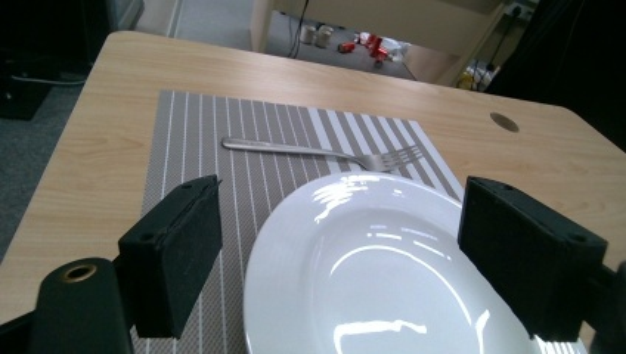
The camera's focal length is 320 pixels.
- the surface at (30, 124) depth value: 42.3 inches
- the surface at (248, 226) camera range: 9.1 inches
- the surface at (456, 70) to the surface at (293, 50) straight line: 39.1 inches
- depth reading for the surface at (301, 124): 13.3 inches
